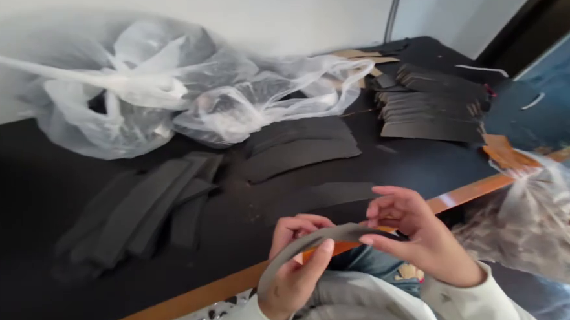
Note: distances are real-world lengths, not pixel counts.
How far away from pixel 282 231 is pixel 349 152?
23.5 cm

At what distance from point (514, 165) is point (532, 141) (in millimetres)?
105

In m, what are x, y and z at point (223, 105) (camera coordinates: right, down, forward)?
(-0.093, -0.111, 0.334)

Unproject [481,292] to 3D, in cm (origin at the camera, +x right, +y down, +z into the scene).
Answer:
(18.6, 16.6, 17.1)

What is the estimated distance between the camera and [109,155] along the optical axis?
40.5 cm

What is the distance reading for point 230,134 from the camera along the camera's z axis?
358 millimetres

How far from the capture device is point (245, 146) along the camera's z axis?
0.41 metres

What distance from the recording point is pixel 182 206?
1.119ft

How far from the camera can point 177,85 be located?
324 mm

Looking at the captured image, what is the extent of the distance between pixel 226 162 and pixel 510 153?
1.779ft

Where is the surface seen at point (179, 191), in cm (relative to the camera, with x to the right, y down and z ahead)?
(-16.0, 6.5, 34.3)

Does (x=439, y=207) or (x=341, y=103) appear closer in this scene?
(x=439, y=207)

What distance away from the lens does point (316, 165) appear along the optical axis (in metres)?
0.37

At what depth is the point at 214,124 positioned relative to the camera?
1.137ft

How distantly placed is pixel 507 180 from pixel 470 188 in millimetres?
76

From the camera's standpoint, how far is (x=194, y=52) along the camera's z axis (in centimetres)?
37.7

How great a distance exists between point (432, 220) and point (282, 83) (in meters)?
0.35

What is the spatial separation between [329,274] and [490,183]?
0.35 metres

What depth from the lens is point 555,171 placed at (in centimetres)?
31.9
